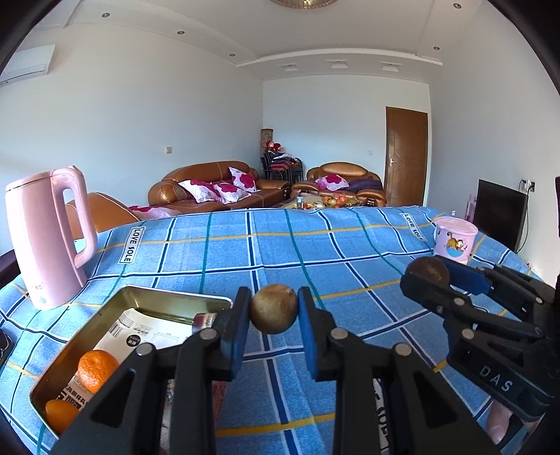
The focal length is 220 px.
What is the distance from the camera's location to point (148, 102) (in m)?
1.84

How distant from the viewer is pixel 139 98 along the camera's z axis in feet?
5.58

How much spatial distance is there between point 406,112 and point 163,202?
14.356 feet

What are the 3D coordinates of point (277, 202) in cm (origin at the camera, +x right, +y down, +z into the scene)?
(5.9, -54.6, 311.6)

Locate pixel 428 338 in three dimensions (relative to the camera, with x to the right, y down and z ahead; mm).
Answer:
(175, 112, 175)

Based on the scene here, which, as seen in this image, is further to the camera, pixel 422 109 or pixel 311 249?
pixel 422 109

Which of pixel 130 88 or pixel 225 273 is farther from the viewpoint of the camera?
pixel 130 88

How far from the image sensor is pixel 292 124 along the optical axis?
3.94m

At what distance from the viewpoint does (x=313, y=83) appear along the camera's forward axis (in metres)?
3.45

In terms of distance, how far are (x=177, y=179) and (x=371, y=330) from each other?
2549 mm

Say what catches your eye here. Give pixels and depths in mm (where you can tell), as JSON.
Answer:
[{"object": "printed paper sheet", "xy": [140, 333], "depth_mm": 194}, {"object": "metal tray", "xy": [168, 296], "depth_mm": 207}, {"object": "pink kettle", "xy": [49, 235]}, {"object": "small tan round fruit", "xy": [274, 313], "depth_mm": 102}]

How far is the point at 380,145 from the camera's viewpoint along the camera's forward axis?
3.44m

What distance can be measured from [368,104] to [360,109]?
0.667ft

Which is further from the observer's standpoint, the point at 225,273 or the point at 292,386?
the point at 225,273

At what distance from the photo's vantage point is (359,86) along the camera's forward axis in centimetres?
314.3

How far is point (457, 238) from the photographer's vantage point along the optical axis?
28.7 cm

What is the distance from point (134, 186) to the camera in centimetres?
200.9

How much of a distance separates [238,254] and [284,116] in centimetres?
443.1
